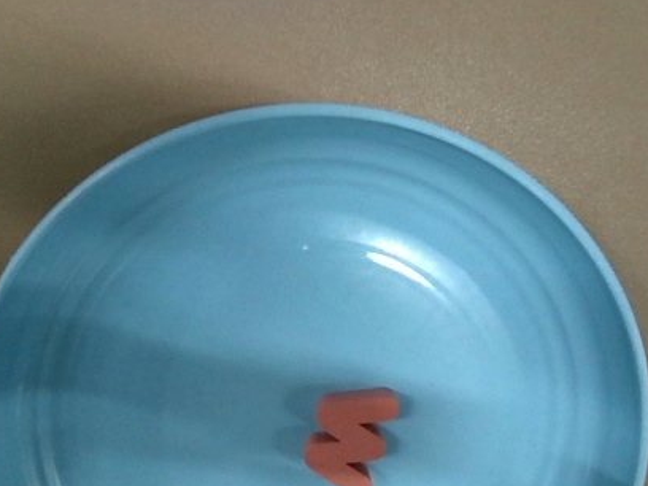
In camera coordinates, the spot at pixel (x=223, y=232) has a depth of 0.180 meters.
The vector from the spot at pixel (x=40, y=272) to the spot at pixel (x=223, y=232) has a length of 0.050 meters.
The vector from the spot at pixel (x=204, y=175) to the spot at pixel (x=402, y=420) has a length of 0.096 meters.
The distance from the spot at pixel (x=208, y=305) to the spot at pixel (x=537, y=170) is 0.107 meters.
